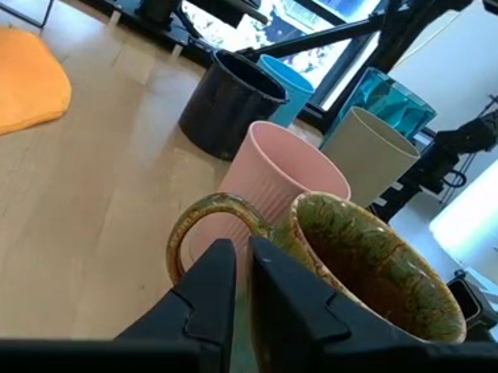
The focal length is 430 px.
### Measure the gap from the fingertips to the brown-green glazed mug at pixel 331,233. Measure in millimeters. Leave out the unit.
162

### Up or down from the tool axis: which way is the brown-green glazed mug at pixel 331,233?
down

